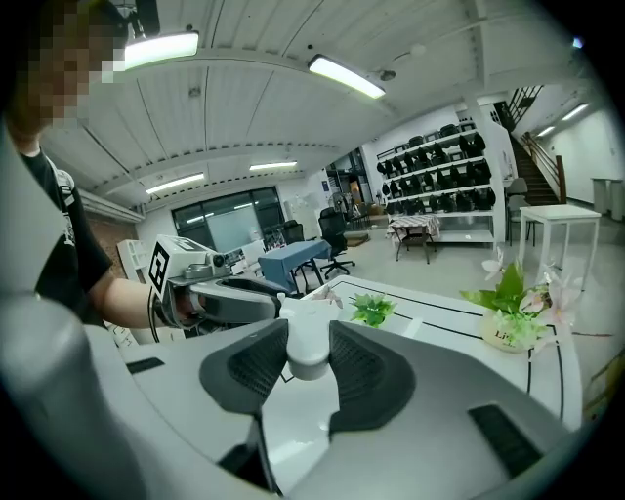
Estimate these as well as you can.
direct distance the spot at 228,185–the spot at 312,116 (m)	3.28
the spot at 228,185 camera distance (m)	4.08
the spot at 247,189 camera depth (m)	4.52
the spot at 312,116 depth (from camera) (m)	2.17
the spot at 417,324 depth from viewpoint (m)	0.29
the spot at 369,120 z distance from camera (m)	2.53
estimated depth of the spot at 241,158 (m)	2.99
